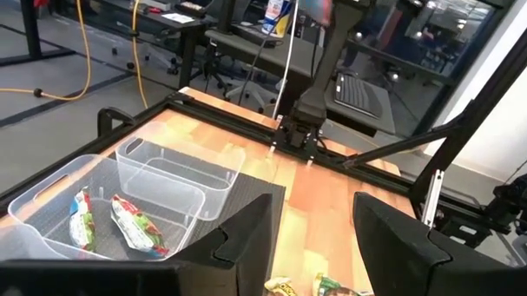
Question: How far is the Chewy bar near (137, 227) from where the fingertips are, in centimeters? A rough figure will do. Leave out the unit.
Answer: 36

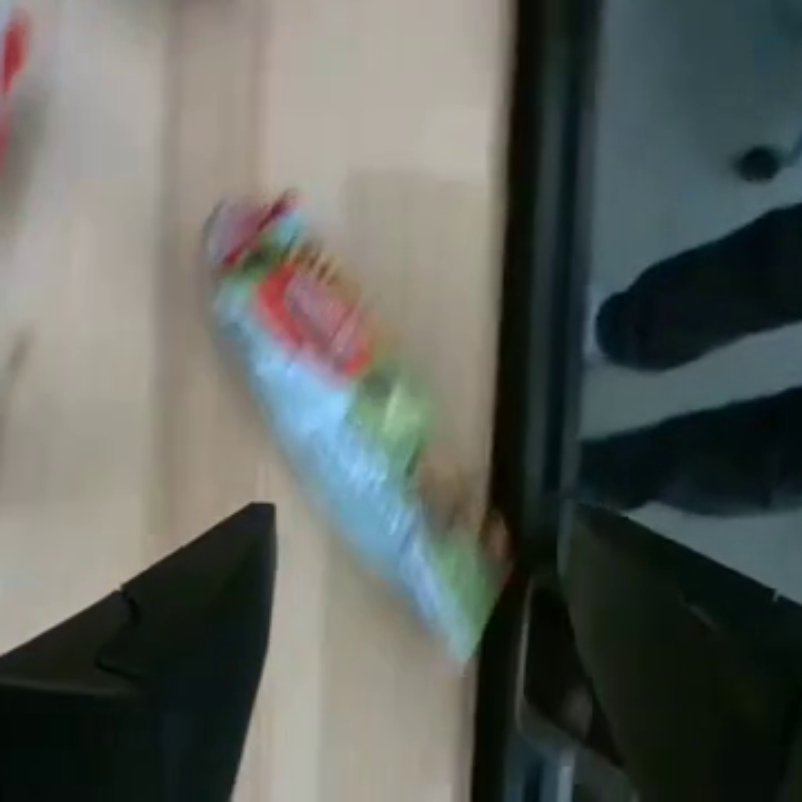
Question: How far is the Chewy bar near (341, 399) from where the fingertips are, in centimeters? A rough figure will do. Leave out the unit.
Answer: 7

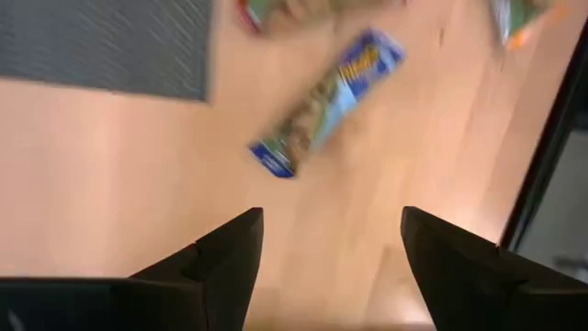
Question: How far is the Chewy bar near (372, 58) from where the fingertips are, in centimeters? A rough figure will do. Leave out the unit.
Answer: 15

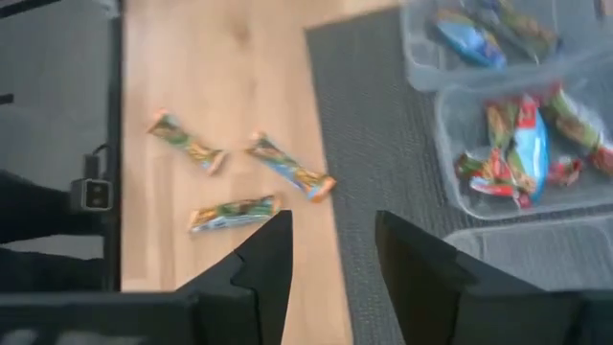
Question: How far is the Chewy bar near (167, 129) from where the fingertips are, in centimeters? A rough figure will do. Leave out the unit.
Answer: 41

